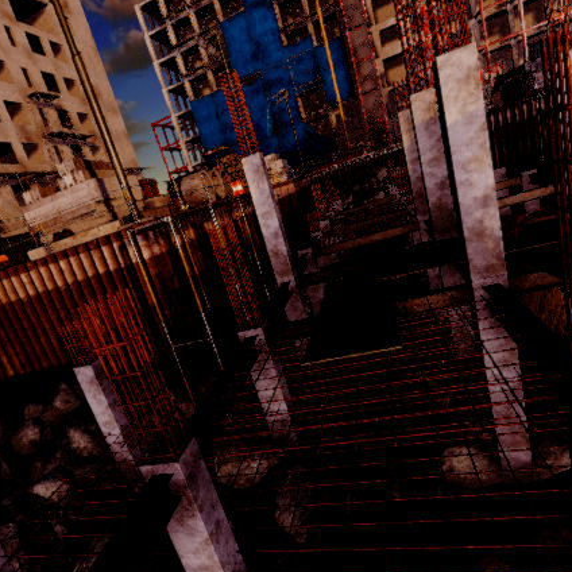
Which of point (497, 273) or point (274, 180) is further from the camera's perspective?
point (274, 180)

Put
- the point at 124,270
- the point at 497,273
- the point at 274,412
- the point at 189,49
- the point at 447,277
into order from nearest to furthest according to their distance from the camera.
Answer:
the point at 497,273
the point at 274,412
the point at 447,277
the point at 124,270
the point at 189,49

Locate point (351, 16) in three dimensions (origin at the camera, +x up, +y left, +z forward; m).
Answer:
(35.01, -7.96, 63.63)

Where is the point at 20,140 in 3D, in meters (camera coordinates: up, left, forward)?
(14.41, 26.83, 42.54)

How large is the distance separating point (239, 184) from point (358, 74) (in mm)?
43090

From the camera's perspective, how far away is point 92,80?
58.7 m

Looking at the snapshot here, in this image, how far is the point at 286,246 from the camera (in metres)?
14.8

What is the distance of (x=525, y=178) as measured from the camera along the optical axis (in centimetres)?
2230

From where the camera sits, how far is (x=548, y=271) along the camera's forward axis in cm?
874

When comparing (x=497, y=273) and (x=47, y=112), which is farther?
(x=47, y=112)

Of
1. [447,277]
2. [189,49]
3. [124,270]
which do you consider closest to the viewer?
[447,277]

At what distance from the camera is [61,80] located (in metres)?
52.0

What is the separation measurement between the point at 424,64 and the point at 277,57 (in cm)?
6047

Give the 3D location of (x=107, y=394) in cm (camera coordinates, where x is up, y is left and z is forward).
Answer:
(-308, 508, 1138)

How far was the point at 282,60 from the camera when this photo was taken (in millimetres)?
67013

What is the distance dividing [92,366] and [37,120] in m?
45.3

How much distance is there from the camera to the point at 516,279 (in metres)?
9.18

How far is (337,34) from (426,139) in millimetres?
66166

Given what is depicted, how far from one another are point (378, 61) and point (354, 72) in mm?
3390

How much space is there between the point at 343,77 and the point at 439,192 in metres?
59.2

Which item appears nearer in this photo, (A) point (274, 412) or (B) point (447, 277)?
(A) point (274, 412)

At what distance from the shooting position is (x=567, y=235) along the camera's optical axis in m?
4.24

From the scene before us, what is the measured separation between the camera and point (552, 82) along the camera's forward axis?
3.99 metres
